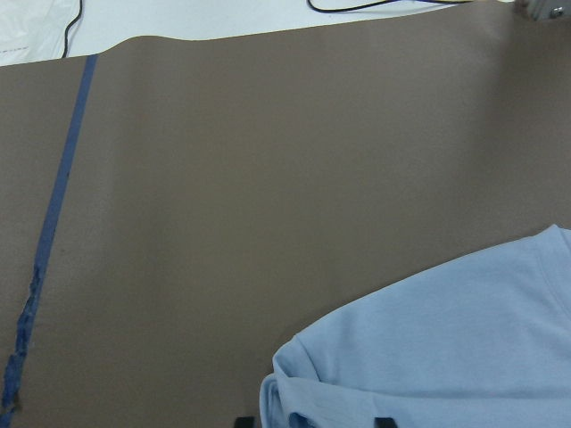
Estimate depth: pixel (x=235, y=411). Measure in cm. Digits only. 23.6
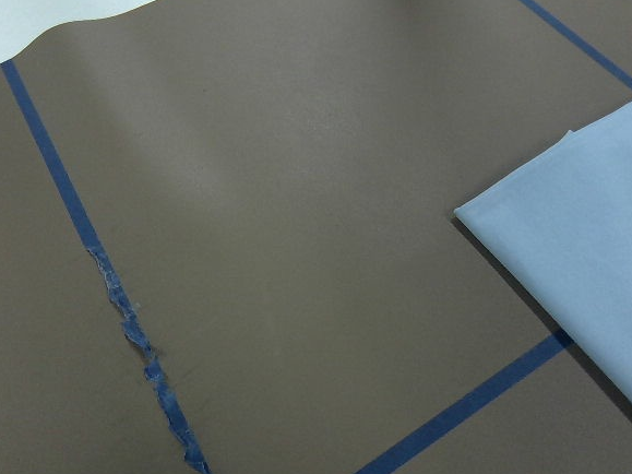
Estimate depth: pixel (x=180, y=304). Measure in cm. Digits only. 30.8
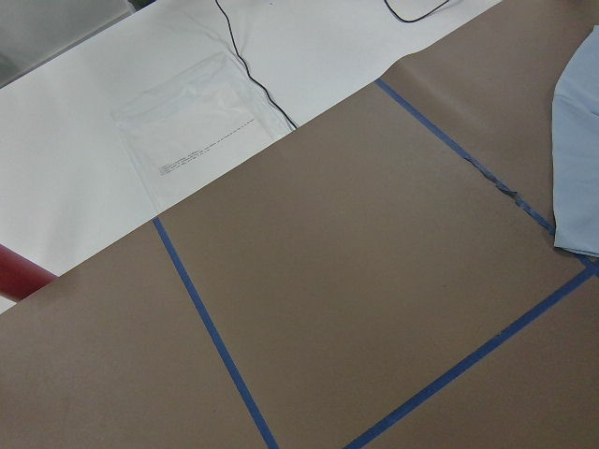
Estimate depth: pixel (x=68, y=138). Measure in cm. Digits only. 91.1
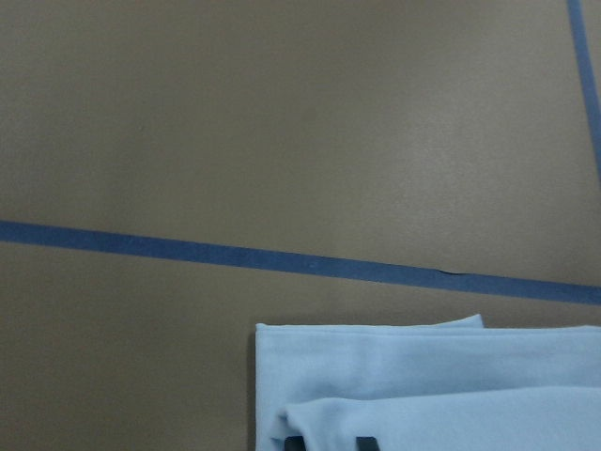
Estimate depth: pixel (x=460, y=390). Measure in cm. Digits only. 19.8
